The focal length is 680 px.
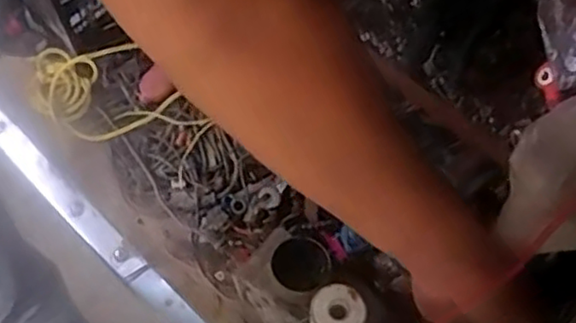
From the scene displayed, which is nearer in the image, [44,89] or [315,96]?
[315,96]

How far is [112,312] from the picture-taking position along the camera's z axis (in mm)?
1400

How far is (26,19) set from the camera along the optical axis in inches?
42.02

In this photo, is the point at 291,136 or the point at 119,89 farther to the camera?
the point at 119,89

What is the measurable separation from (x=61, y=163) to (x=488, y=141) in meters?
0.679

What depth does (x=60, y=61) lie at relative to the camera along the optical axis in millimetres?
1057

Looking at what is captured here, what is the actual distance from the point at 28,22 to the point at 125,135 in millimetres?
259

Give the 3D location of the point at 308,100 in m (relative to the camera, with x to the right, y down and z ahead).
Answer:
(0.011, -0.032, 0.361)

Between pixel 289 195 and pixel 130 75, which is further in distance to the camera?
pixel 130 75

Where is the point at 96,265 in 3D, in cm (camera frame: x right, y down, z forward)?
(-40.7, 22.2, 142.6)

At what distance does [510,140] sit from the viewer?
20.04 inches

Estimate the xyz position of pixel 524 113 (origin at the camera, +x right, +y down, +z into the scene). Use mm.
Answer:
(173, -35, 509)

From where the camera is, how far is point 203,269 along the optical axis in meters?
0.907

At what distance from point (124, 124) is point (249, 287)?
0.369m

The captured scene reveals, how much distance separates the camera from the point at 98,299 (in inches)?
55.37

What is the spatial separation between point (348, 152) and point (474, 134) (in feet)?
0.582

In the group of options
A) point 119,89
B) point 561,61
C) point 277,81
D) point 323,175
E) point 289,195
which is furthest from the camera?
point 119,89

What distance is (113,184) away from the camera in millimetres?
979

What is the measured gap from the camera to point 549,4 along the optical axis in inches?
17.95

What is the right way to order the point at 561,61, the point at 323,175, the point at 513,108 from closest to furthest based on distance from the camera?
the point at 323,175 → the point at 561,61 → the point at 513,108

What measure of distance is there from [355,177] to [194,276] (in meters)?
0.553

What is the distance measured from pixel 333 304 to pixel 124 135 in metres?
0.472

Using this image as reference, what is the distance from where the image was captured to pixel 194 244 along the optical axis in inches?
36.30
